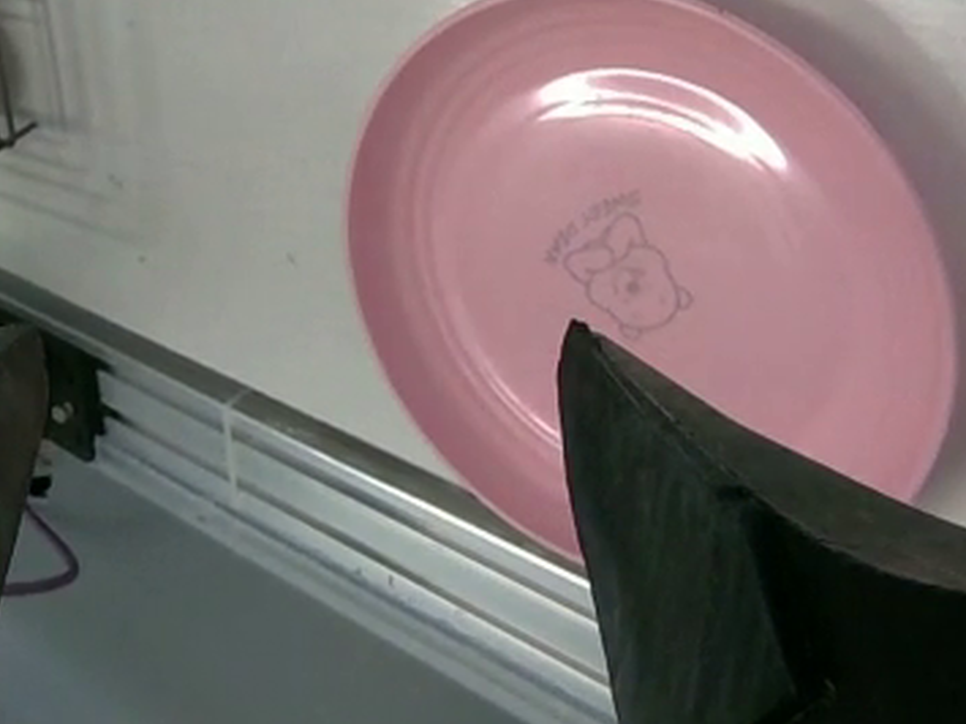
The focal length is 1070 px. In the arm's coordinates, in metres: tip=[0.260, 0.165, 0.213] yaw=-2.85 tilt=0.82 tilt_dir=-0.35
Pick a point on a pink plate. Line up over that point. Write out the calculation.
Pink plate: pixel (605, 156)
Where the gripper would land: (784, 68)
Offset right in the image ≈ -0.056 m
Offset up in the image ≈ -0.044 m
Image right, in the arm's axes = (cos(yaw), sin(yaw)) = (cos(-2.85), sin(-2.85)) = (-0.958, -0.287)
Image up, in the arm's axes = (-sin(yaw), cos(yaw)) = (0.287, -0.958)
Move = offset right * image right + offset up * image up = -0.056 * (-0.958, -0.287) + (-0.044) * (0.287, -0.958) = (0.041, 0.058) m
Target = tip + move = (0.260, 0.165) + (0.041, 0.058) = (0.301, 0.223) m
Length of the move = sqrt(0.041^2 + 0.058^2) = 0.071 m
Lined up to begin with (within 0.02 m)? 0.071 >= 0.02, so no
